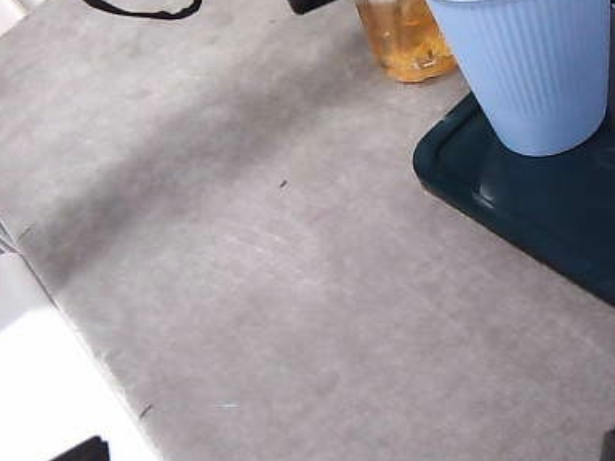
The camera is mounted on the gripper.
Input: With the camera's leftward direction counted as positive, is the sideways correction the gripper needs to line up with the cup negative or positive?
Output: negative
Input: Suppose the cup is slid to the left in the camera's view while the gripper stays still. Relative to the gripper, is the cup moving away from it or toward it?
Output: toward it
